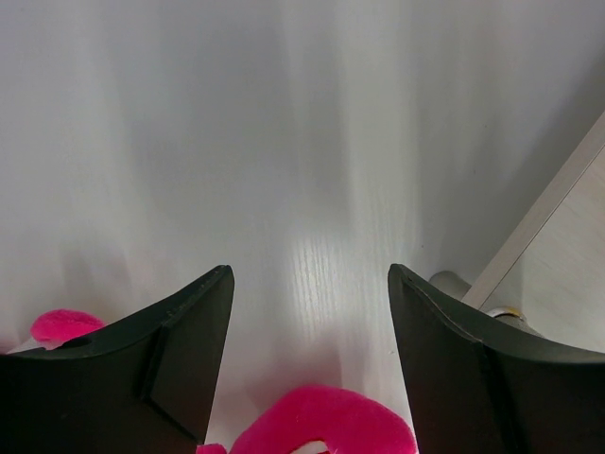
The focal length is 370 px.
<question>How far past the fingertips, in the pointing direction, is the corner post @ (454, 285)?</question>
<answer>5.2 centimeters</answer>
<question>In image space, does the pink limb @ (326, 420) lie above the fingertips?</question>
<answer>no</answer>
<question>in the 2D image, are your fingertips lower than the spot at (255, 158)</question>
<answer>yes</answer>
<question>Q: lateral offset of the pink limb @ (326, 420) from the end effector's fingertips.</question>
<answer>right 1.1 centimeters</answer>
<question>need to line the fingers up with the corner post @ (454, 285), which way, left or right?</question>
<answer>right</answer>
